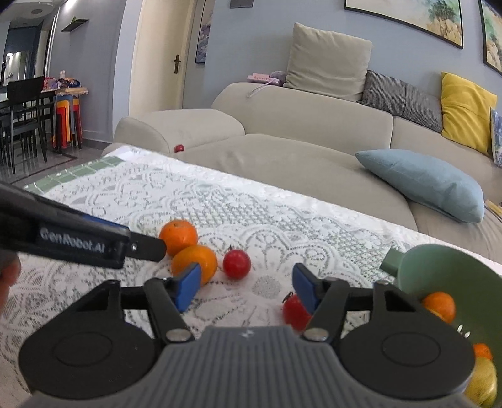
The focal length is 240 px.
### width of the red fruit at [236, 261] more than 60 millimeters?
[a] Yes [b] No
[b] No

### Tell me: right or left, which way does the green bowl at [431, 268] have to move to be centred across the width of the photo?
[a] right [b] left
[b] left

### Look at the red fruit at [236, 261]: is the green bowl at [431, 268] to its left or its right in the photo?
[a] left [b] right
[b] right

